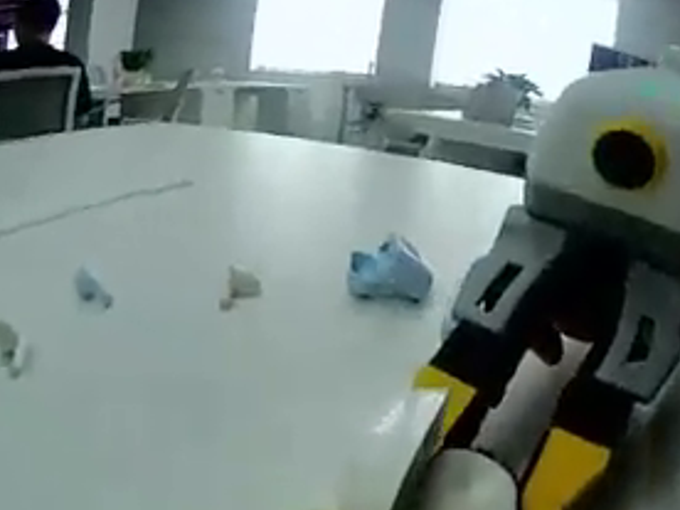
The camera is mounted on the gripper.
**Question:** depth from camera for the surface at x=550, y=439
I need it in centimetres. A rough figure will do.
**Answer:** 14

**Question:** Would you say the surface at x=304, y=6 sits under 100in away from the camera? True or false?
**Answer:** false

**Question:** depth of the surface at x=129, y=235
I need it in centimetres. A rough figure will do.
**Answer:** 41

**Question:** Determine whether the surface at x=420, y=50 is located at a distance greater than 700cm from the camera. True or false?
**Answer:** false

